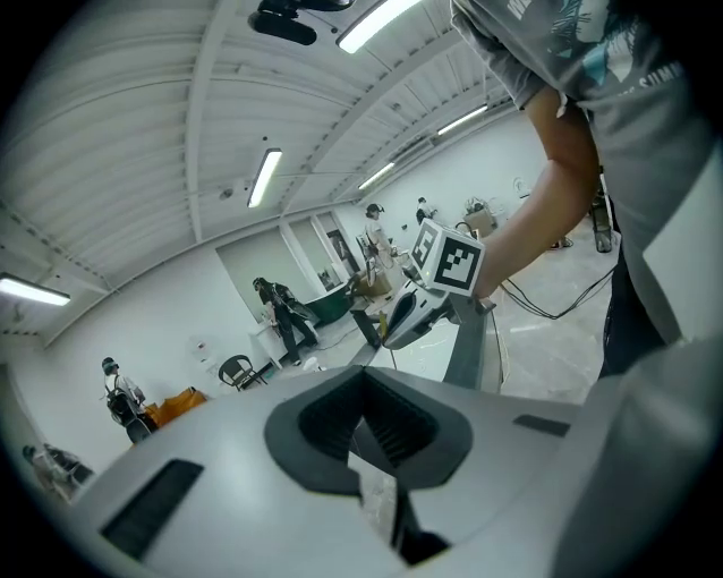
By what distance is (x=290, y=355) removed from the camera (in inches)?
105.15

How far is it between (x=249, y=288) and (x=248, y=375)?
1621 mm

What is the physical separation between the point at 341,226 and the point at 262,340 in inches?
138.75

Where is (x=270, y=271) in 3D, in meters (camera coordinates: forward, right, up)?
(3.364, -1.932, 0.368)

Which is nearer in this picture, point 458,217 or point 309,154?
point 309,154

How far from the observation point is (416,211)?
171.06 inches

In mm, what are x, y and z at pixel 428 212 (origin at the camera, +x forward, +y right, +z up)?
(4145, 1796, 2039)

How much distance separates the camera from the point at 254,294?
3.056 meters

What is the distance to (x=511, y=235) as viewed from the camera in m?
0.183

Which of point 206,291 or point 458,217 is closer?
point 206,291

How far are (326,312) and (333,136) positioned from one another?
10.183 feet

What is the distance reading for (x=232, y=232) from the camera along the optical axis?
282.5cm

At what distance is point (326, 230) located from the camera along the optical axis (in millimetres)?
4477

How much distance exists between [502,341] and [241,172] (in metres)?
3.351

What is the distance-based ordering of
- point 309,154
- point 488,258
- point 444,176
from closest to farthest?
point 488,258, point 309,154, point 444,176

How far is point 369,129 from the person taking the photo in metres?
2.196

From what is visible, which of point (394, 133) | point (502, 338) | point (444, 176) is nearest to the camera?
point (502, 338)

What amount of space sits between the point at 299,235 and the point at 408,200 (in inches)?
119.91

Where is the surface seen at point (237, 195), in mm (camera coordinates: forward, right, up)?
(2102, -1921, 1441)

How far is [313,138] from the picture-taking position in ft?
6.146

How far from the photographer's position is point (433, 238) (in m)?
0.185

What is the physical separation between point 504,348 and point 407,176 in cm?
456.4

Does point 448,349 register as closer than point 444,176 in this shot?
Yes
